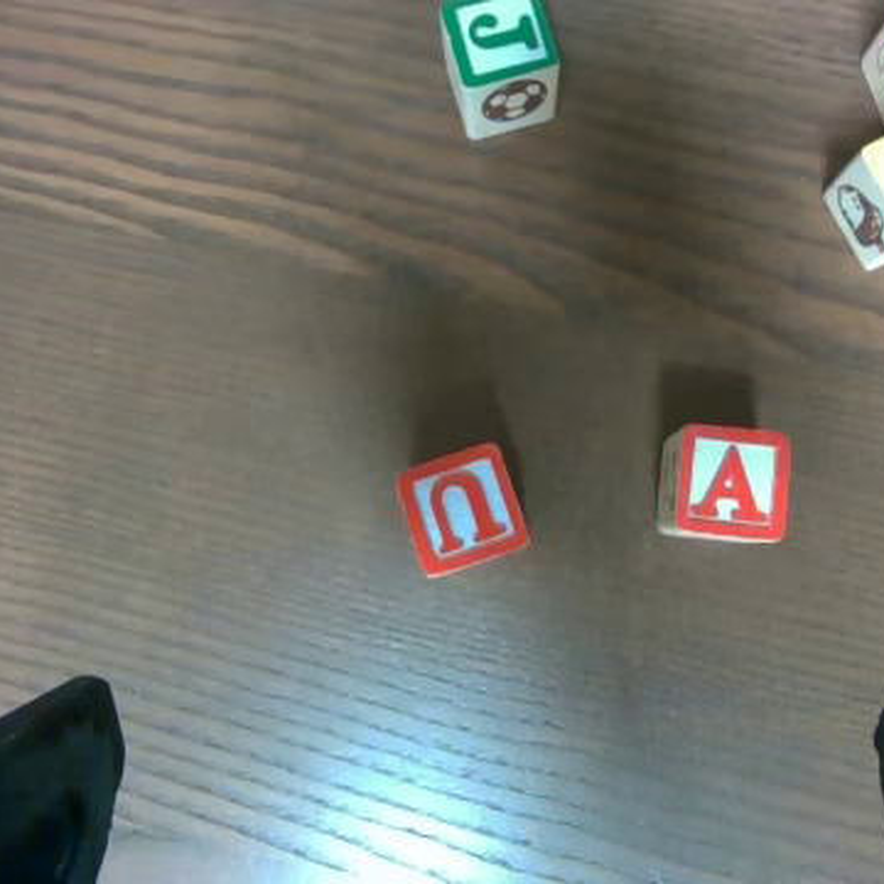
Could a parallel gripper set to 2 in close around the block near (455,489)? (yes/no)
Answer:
Yes.
